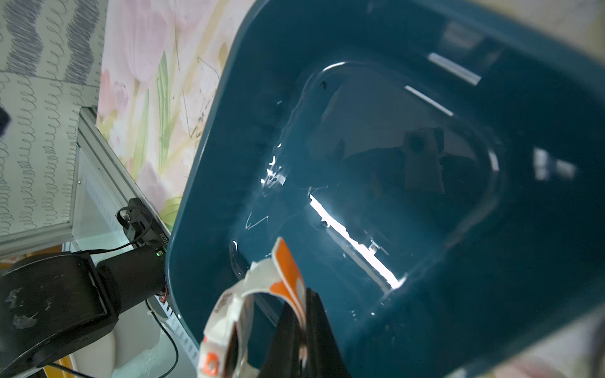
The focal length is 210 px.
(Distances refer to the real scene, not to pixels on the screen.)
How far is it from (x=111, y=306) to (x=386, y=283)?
28.1 centimetres

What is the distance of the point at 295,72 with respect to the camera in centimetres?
14.3

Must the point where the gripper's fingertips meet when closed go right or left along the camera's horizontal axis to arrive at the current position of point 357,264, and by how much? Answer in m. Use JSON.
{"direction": "right", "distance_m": 0.043}

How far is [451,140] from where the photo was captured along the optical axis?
0.395ft

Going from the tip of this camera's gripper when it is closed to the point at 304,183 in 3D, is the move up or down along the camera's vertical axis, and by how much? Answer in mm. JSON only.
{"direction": "up", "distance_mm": 52}

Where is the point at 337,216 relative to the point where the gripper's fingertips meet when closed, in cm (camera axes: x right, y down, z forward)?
(2.8, -2.8, 6.6)

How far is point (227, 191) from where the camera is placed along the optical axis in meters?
0.170

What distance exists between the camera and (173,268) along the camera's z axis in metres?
0.170

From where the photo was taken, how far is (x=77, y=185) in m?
0.427

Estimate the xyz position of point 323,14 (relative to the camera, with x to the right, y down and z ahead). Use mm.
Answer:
(12, -79, 105)

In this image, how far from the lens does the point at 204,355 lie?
0.237 ft

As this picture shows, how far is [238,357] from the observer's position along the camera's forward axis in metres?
0.078

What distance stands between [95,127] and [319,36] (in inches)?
16.94

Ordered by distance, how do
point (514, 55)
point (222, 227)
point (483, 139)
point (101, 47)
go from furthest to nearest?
point (101, 47), point (222, 227), point (483, 139), point (514, 55)

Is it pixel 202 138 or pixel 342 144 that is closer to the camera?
pixel 202 138

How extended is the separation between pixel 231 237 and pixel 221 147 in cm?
10.1

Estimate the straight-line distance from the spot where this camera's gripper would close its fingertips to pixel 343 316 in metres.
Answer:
0.098

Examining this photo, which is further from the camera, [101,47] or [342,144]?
[101,47]

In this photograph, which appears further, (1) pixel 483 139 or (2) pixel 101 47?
(2) pixel 101 47

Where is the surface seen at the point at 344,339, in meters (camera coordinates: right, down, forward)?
(0.037, 0.119, 0.175)

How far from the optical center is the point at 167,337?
331 mm

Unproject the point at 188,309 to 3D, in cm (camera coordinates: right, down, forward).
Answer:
(-9.1, 9.6, 17.4)

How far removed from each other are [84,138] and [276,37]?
0.467m

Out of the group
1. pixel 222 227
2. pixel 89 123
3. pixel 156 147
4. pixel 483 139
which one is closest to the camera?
pixel 483 139

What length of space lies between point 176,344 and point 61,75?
42.5 cm

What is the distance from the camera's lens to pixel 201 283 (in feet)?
0.616

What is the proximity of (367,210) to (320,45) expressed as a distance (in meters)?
0.105
